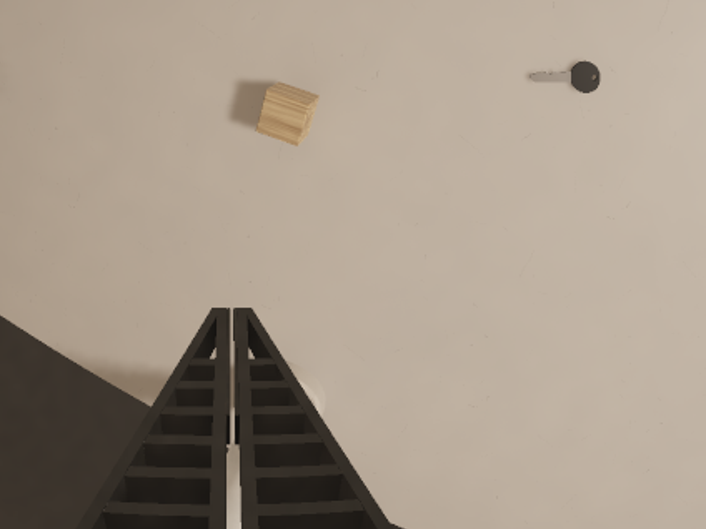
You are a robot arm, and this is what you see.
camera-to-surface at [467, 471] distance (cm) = 54.7
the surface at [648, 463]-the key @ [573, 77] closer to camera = key @ [573, 77]
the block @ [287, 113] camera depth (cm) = 37.1
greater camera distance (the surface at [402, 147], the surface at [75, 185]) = surface at [75, 185]
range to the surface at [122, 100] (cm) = 42.0
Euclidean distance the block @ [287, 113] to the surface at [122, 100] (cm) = 15.8
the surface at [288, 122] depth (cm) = 37.3
